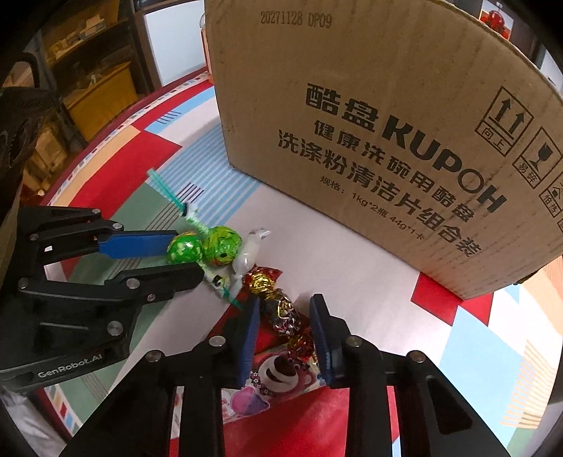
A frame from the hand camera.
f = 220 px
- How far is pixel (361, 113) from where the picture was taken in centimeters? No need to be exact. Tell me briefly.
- Pixel (361, 113) has a depth from the camera of 8 centimetres.
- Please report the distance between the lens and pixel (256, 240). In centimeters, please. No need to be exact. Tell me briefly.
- The depth at pixel (256, 240) is 13 centimetres.
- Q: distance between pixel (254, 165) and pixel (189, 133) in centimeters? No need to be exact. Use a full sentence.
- The vector from pixel (254, 165) to pixel (189, 133) has a length of 12 centimetres.
